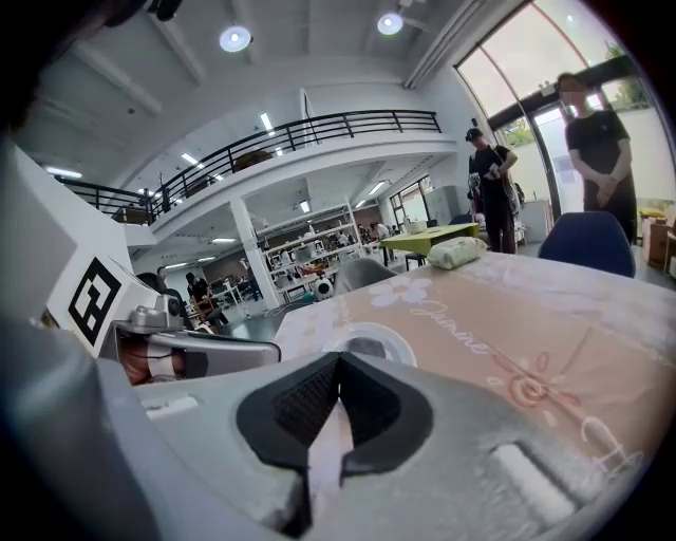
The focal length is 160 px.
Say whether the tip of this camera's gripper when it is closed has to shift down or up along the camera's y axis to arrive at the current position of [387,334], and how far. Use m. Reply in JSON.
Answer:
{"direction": "down", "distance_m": 0.047}

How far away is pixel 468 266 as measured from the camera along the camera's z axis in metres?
0.364

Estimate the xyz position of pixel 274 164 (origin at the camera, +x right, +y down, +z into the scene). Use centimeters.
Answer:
(-117.6, -188.0, 242.1)

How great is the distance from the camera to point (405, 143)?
107.15 inches

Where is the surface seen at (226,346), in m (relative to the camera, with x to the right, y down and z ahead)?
(-0.082, 0.055, 0.094)

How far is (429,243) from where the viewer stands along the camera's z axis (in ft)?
3.718

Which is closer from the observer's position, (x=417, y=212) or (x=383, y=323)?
(x=383, y=323)

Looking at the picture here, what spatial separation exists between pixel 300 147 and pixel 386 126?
1936mm

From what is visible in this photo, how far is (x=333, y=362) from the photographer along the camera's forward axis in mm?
91

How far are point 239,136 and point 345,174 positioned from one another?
8.417 feet

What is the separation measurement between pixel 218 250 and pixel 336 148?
441.3cm

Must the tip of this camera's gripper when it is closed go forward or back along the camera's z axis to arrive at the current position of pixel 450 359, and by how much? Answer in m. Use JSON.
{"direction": "forward", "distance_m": 0.047}

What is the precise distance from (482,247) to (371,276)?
0.549m

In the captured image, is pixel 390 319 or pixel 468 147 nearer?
pixel 390 319

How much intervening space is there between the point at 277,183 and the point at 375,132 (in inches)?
91.37

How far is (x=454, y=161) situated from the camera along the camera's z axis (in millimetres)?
2969

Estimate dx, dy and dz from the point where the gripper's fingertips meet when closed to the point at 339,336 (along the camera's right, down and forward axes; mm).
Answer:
(6, 61, 154)

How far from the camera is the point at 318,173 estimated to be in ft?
9.348

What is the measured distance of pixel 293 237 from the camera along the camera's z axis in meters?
4.012

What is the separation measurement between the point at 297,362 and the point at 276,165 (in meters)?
3.222

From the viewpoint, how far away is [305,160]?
2541mm

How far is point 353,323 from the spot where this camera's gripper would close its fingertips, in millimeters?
214

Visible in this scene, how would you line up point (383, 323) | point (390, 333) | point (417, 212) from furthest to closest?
point (417, 212)
point (383, 323)
point (390, 333)

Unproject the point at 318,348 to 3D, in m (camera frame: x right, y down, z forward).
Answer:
(-0.038, 0.137, 0.260)

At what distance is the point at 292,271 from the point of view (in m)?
3.240

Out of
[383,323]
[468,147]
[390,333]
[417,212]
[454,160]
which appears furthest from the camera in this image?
[417,212]
